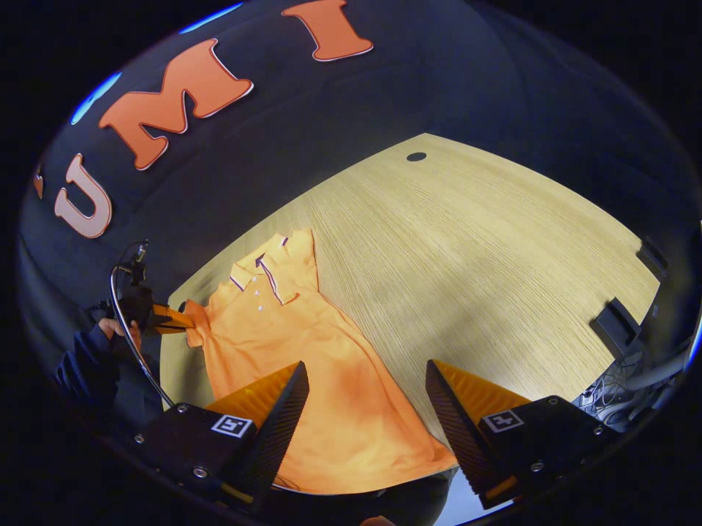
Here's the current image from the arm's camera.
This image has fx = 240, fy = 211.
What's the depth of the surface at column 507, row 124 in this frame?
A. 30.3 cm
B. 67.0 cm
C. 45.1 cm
C. 45.1 cm
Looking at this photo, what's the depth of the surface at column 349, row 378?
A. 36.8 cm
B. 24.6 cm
B. 24.6 cm
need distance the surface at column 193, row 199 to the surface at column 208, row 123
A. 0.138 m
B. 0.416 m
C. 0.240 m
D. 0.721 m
C. 0.240 m
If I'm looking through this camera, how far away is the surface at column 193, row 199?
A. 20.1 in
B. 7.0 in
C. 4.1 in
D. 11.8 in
A. 20.1 in
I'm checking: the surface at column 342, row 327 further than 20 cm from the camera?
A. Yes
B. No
A. Yes
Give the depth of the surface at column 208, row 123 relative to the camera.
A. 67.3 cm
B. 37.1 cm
B. 37.1 cm
